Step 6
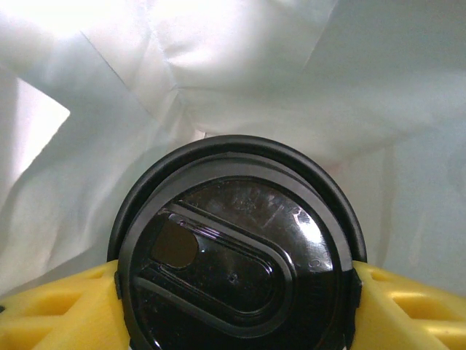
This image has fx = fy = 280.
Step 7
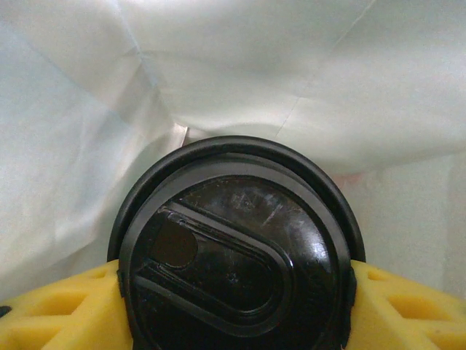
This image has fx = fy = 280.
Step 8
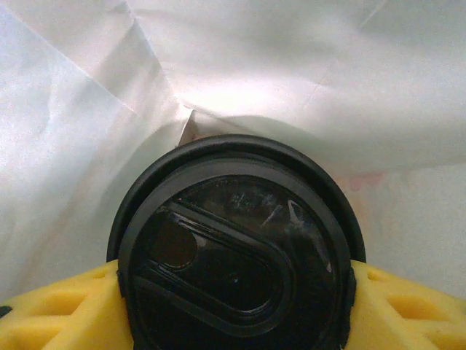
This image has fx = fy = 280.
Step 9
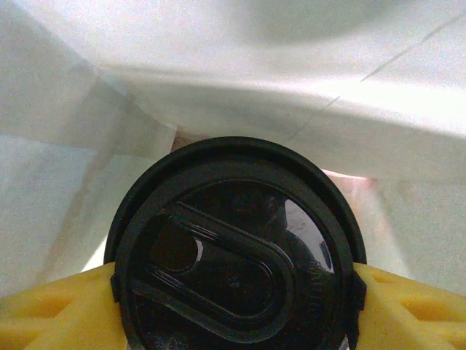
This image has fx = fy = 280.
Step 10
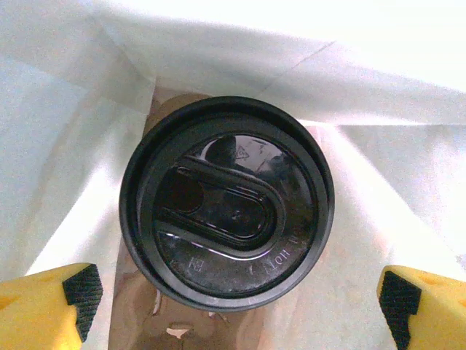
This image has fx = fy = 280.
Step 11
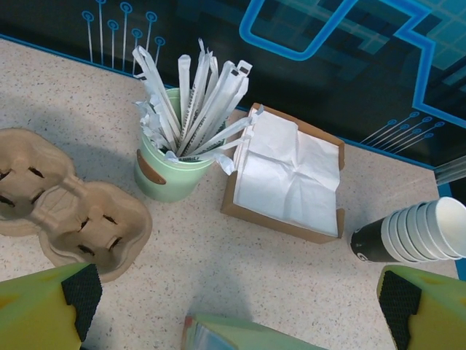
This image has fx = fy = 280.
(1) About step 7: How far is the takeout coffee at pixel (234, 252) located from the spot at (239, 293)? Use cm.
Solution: About 1.2 cm apart.
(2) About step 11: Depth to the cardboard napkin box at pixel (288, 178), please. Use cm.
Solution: Looks like 50.5 cm.
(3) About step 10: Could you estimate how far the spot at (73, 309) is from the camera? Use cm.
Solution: That's 8.0 cm.
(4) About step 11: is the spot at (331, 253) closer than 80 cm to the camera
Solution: yes
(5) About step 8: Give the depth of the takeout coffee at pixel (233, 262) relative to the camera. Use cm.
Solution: Its depth is about 8.0 cm.
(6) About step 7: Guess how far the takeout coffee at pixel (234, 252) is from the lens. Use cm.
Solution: Roughly 8.0 cm from the viewpoint.
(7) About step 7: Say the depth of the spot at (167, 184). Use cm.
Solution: I'd say 7.9 cm.
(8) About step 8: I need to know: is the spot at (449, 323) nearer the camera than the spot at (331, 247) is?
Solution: yes
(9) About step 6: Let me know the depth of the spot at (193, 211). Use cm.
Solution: Its depth is about 7.6 cm.
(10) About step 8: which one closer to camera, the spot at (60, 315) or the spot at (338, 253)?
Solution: Going with the spot at (60, 315).
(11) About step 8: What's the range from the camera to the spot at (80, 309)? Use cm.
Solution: Approximately 6.3 cm.
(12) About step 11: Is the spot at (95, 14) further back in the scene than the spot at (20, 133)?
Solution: yes
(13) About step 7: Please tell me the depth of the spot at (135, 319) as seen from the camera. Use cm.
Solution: It's about 7.7 cm away.
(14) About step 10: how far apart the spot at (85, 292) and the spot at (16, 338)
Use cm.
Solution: Best guess: 2.5 cm.
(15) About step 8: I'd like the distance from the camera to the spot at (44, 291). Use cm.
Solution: 7.1 cm or so.
